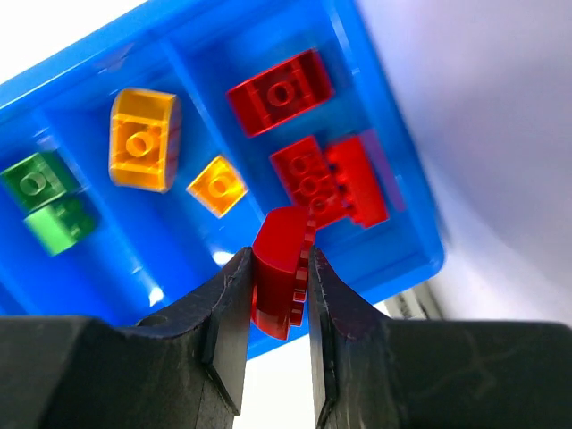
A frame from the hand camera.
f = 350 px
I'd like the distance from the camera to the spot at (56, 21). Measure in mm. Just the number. 233
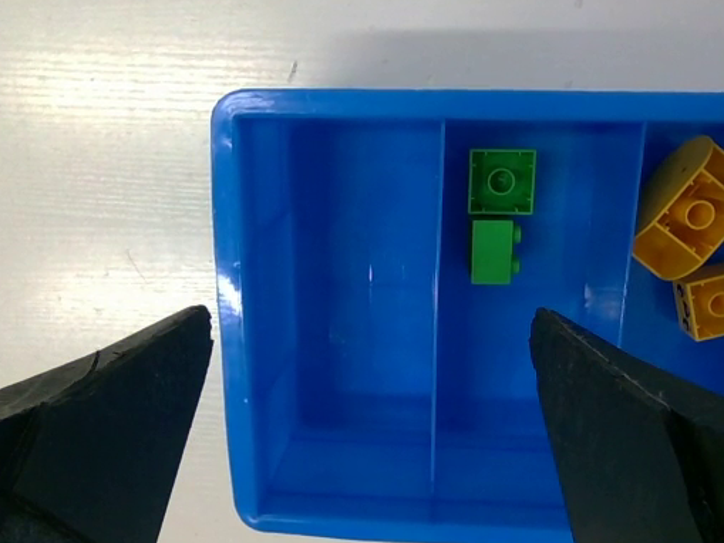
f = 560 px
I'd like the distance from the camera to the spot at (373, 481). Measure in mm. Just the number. 282
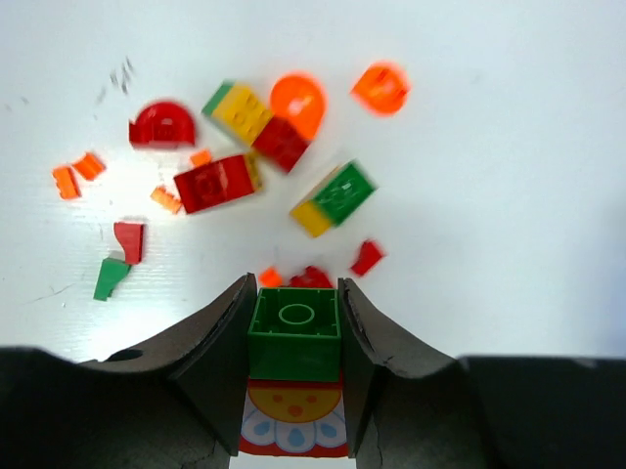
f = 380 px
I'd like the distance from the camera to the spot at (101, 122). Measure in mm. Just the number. 298
